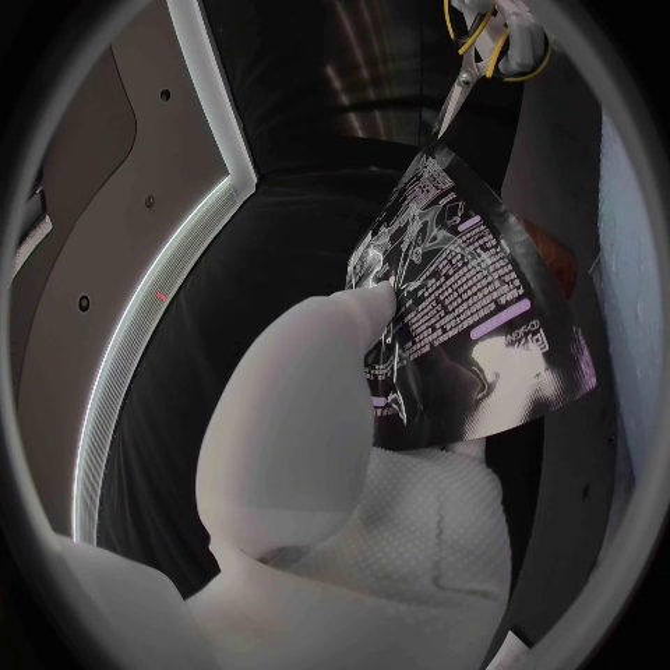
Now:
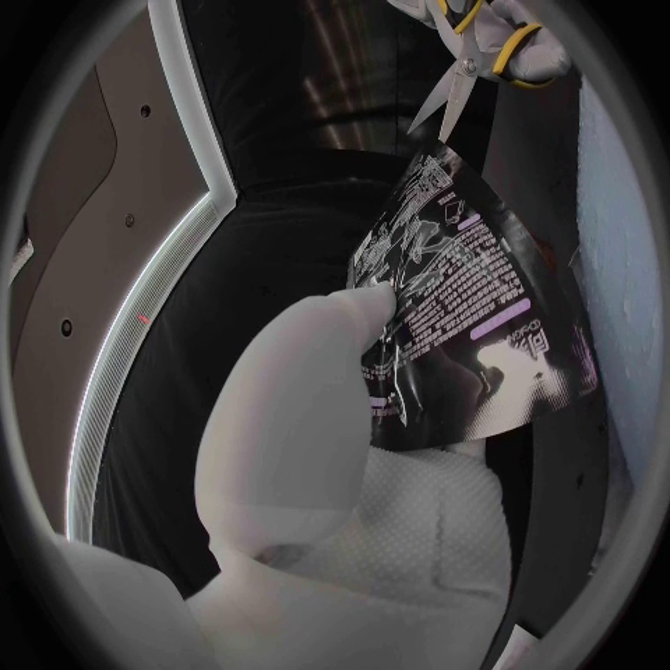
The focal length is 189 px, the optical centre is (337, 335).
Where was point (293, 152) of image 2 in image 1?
[314, 139]
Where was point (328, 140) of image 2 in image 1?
[350, 128]
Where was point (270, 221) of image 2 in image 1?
[289, 206]
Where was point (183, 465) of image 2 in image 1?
[194, 441]
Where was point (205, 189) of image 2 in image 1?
[226, 172]
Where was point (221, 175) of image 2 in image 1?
[241, 159]
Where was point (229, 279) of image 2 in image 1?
[247, 262]
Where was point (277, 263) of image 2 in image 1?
[295, 248]
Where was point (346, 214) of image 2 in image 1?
[366, 203]
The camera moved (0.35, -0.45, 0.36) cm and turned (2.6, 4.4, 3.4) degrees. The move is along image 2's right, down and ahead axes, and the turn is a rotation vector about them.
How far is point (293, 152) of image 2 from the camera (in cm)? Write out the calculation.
Same point in image 1: (314, 139)
Lens distortion: too large to triangulate
Depth: about 96.2 cm
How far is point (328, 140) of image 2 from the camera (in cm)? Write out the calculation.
Same point in image 1: (350, 128)
Lens distortion: small
With the camera's turn undone = (350, 128) rotated by (-2.6, -4.4, -3.4) degrees = (324, 146)
Shift in y = 146 - 140 = 6 px, too small to triangulate
Depth: about 88.5 cm
